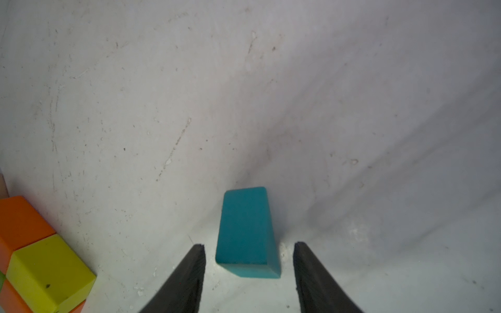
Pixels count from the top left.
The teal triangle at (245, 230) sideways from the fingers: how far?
left 0.2 cm

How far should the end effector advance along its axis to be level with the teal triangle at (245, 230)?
1.0 cm

